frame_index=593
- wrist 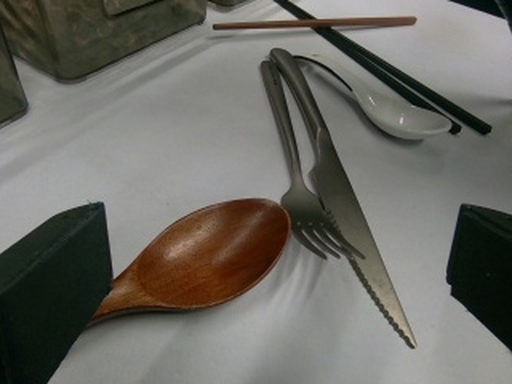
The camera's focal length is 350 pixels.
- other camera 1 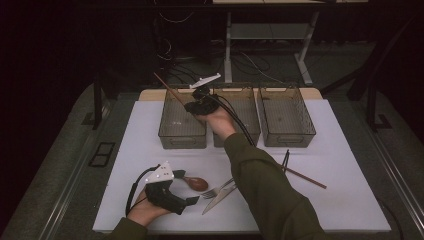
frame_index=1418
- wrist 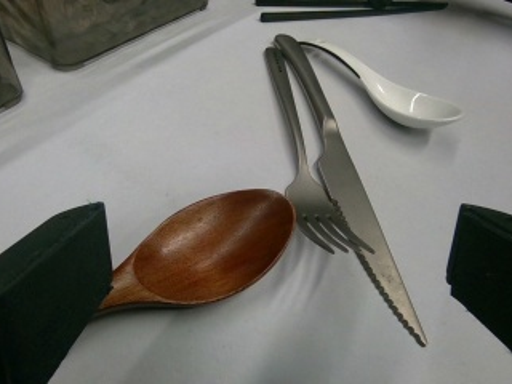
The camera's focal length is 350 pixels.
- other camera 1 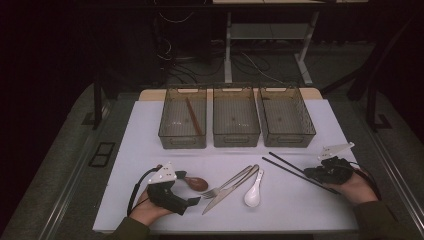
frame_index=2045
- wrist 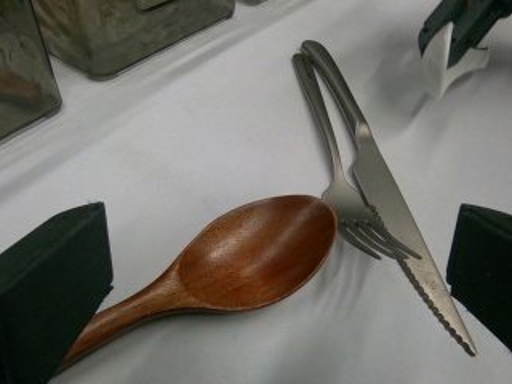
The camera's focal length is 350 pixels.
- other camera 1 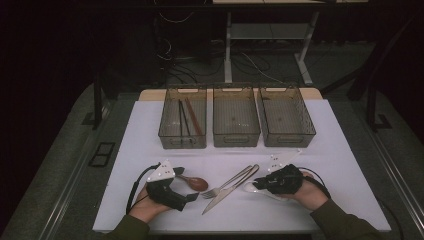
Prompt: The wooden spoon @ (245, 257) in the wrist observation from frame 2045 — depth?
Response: approx. 13.5 centimetres

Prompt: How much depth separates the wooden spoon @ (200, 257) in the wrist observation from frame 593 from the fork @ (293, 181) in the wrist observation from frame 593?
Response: approx. 4.9 centimetres

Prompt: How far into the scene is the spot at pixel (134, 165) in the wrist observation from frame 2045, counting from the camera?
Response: approx. 17.0 centimetres

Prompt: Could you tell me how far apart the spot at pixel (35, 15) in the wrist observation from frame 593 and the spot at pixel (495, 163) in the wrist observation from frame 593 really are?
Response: approx. 29.8 centimetres

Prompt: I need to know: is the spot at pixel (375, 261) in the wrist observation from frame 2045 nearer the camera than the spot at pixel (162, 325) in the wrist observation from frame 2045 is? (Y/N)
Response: N

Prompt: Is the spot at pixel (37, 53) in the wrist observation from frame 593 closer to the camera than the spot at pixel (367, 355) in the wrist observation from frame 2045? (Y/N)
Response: N

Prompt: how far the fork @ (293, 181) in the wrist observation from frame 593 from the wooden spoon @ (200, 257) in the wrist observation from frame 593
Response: approx. 7.3 centimetres

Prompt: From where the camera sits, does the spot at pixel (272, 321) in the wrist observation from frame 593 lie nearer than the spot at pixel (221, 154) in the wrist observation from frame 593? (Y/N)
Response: Y

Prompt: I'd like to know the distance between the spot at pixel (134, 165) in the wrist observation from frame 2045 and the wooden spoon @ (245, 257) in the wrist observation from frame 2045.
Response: approx. 7.6 centimetres

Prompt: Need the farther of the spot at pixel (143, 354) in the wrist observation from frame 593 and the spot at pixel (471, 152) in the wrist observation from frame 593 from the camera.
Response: the spot at pixel (471, 152) in the wrist observation from frame 593

